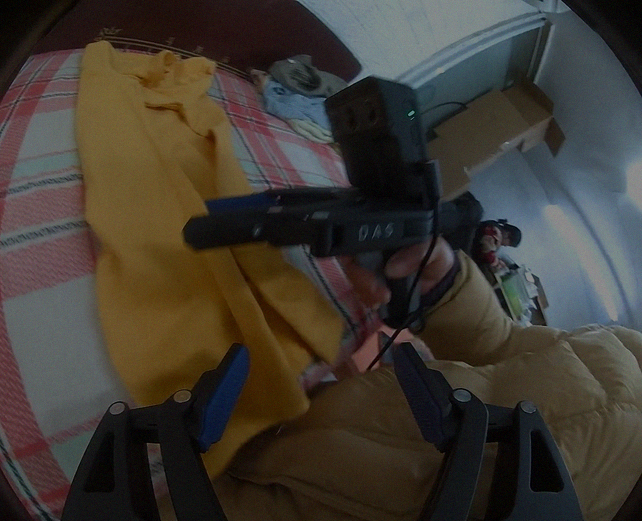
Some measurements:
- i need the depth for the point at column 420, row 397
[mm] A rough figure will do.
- Approximately 80 millimeters.
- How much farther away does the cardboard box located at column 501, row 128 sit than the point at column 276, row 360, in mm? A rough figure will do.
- Approximately 732 millimeters.
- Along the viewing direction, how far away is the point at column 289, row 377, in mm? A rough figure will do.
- Approximately 148 millimeters.
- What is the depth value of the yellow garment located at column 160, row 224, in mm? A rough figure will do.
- Approximately 142 millimeters.
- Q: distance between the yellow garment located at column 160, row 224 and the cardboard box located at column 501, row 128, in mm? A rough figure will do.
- Approximately 1540 millimeters.
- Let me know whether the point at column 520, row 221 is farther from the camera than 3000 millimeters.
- Nope.
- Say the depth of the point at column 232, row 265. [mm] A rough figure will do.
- Approximately 150 millimeters.
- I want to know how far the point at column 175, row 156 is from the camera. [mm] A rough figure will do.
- Approximately 177 millimeters.
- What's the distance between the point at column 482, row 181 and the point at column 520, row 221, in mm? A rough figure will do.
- Approximately 564 millimeters.
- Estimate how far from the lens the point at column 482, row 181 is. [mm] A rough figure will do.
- Approximately 1955 millimeters.
